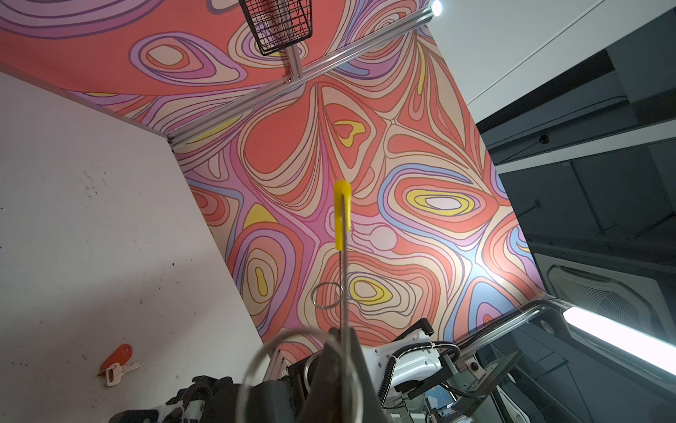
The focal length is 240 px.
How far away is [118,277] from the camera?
38.9cm

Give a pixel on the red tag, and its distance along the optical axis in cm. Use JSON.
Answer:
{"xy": [119, 358], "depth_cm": 33.7}

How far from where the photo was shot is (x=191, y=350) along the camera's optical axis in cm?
46.1

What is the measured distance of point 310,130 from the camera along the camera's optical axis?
808 mm

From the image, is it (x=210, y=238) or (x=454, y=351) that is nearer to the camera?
(x=454, y=351)

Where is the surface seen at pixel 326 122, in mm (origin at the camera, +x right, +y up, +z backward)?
(-46, 274, -810)

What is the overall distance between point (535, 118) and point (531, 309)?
7.718 ft

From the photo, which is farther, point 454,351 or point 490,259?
point 490,259

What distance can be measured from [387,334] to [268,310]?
0.417 metres

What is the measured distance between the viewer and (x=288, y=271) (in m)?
0.804

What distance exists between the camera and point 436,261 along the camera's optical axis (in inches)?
32.16

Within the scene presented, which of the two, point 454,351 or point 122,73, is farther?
point 122,73

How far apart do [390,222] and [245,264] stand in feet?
1.685

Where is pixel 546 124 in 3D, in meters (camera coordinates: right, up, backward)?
(2.034, 0.763, -2.332)

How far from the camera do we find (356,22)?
0.717m

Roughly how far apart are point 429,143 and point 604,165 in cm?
238.6

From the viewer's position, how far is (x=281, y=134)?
0.805 metres

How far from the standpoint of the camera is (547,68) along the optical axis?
165.7 cm

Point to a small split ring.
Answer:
[326, 295]
